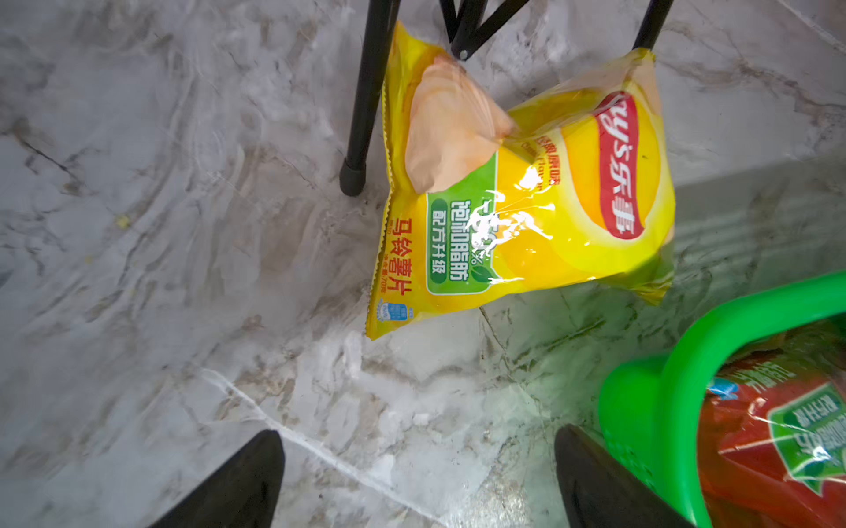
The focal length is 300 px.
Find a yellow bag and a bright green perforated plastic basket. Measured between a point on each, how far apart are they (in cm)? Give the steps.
Yellow bag: pixel (562, 215), depth ~ 13.9 cm
Bright green perforated plastic basket: pixel (653, 420), depth ~ 12.3 cm
Difference across the image ~ 8.8 cm
Depth difference = 13.9 - 12.3 = 1.6 cm
Straight-line distance = sqrt(difference across the image**2 + depth difference**2) = sqrt(8.8**2 + 1.6**2) = 8.9 cm
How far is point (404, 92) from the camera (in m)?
0.147
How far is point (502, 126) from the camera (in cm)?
14.7
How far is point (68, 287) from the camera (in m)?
0.194
